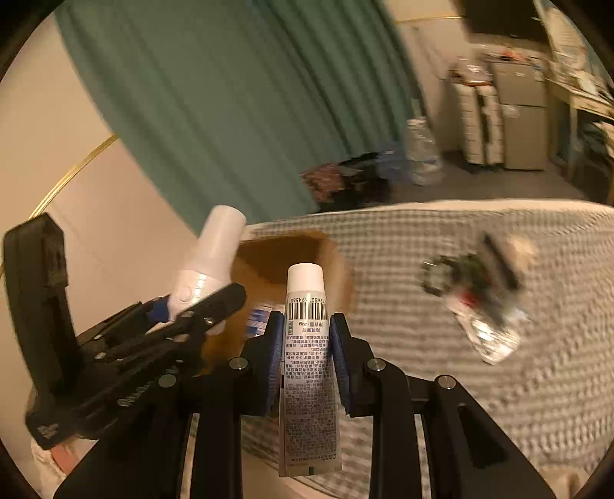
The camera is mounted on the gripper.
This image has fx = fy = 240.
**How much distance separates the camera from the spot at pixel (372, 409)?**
About 6.1 centimetres.

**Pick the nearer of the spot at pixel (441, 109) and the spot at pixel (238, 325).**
The spot at pixel (238, 325).

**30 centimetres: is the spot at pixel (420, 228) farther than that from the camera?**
Yes.

